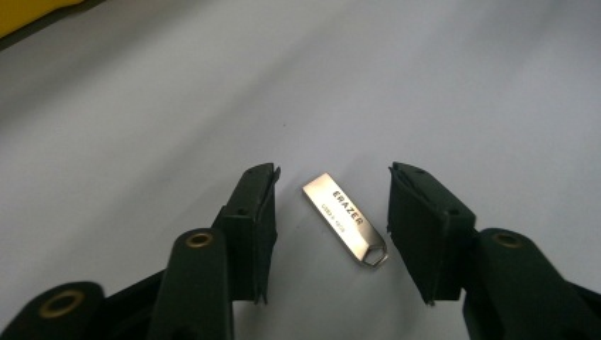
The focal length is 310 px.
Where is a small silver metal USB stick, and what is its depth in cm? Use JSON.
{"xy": [345, 217], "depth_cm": 11.3}
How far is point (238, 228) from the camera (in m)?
0.070
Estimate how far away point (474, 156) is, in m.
0.127
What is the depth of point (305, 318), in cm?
9.9
